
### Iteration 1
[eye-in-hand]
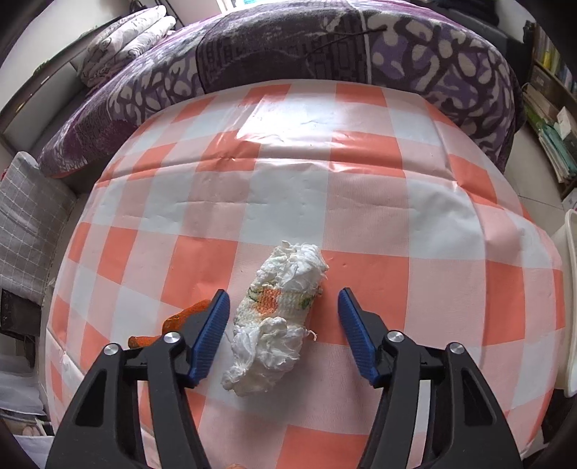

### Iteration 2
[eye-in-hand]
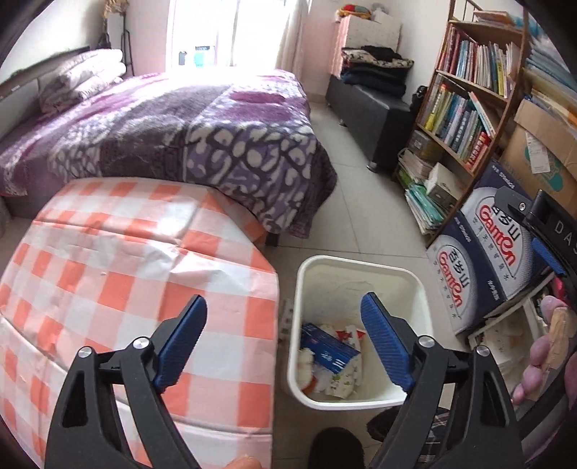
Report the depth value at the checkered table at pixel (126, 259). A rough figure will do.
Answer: 278 mm from the camera.
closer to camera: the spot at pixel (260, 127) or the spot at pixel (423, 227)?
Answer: The spot at pixel (260, 127).
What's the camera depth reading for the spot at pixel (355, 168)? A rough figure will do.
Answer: 1116 mm from the camera.
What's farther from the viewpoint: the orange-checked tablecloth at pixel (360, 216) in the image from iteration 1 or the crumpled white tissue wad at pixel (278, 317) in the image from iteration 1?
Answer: The orange-checked tablecloth, by depth.
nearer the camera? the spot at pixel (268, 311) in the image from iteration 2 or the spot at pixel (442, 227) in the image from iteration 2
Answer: The nearer one is the spot at pixel (268, 311) in the image from iteration 2.
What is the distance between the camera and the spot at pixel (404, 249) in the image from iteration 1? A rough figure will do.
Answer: Maybe 124 mm.
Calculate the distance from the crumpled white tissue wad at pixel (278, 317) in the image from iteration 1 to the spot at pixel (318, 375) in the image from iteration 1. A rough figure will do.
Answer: The distance is about 46 mm.
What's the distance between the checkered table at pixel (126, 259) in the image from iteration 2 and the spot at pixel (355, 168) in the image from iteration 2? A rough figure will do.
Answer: Roughly 1125 mm in a straight line.
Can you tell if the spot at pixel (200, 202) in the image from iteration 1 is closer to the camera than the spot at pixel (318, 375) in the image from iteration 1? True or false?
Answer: False
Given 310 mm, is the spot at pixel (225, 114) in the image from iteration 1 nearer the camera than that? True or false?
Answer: True
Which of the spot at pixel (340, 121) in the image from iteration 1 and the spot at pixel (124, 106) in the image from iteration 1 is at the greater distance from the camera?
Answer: Farther: the spot at pixel (124, 106) in the image from iteration 1
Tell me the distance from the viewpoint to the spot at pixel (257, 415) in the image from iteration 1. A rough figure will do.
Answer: It's about 103 mm away.
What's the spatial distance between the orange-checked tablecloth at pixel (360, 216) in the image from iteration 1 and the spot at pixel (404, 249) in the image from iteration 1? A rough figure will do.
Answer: It comes to 35 mm.
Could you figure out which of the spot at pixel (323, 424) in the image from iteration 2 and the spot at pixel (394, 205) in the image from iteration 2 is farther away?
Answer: The spot at pixel (394, 205) in the image from iteration 2 is further away.
